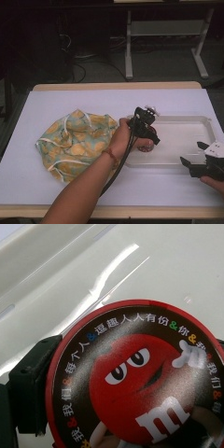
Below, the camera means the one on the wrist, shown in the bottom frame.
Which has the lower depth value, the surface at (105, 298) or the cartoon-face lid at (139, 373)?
cartoon-face lid at (139, 373)
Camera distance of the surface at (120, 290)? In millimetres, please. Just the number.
160
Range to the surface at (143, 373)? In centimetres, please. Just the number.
6.8
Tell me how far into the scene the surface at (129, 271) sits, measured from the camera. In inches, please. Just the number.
6.4
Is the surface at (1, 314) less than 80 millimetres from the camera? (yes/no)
No
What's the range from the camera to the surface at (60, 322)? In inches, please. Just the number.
6.0
